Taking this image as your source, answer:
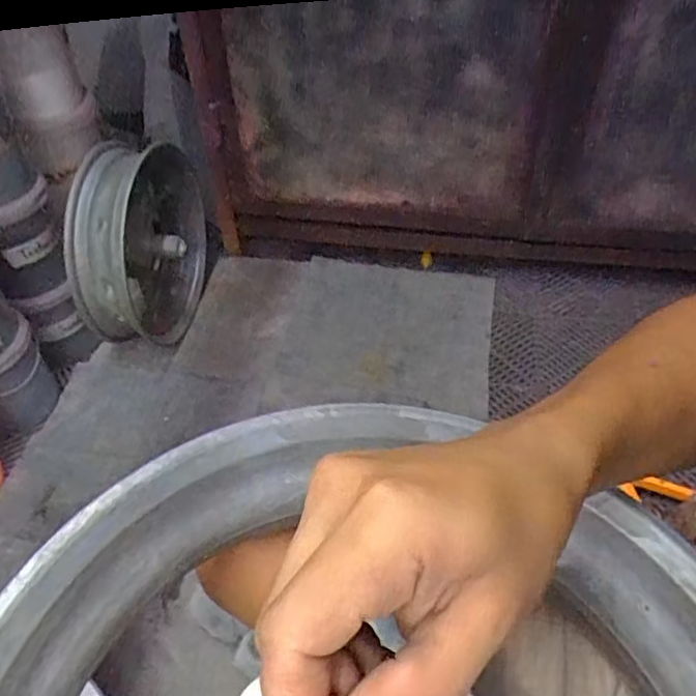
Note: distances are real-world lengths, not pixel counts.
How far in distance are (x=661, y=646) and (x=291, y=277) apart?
109.4 cm

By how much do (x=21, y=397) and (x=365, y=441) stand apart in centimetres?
91.8

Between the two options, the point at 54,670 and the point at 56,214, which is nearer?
the point at 54,670

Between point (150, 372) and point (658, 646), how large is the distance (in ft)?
3.259

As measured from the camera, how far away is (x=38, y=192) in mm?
997

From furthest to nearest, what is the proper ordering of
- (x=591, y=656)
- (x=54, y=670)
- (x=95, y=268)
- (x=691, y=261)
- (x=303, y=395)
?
(x=691, y=261) > (x=303, y=395) > (x=95, y=268) > (x=591, y=656) > (x=54, y=670)

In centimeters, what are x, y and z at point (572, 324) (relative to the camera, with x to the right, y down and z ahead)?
(44.8, -4.7, 125.7)

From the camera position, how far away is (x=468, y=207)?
3.979ft

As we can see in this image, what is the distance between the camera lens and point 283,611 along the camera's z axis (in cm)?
16.7

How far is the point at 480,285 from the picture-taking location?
1329mm

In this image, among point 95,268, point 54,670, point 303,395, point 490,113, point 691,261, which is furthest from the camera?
point 691,261

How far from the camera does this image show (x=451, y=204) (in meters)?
1.211

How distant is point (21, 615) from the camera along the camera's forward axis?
0.252m

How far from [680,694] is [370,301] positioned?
3.447 ft

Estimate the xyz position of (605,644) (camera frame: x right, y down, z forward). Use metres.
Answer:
(0.152, 0.175, 0.371)

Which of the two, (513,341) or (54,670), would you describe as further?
(513,341)

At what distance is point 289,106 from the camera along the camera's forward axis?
1.084 metres

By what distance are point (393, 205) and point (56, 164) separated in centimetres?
60.0

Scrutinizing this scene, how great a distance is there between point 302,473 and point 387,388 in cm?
79.9

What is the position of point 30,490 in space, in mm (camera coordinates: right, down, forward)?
(-492, 221, 974)

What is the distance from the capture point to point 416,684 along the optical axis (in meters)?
0.170

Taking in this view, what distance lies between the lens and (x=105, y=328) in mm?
1064
